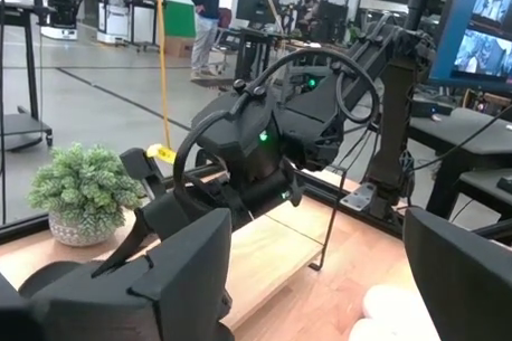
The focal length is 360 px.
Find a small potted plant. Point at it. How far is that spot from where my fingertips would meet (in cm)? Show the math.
Where the fingertips would meet: at (322, 228), depth ~ 11.0 cm
Small potted plant: at (86, 190), depth ~ 47.5 cm
Forward = object depth - fingertip depth = 47.5 - 11.0 = 36.5 cm
Right of the fingertips ~ -27.7 cm
Down from the fingertips ~ 1.5 cm
Total distance = sqrt(forward**2 + right**2 + down**2) = sqrt(36.5**2 + (-27.7)**2 + 1.5**2) = 45.8 cm
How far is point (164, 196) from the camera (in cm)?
28.8
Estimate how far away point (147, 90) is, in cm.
429.7
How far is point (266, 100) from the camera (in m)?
0.319
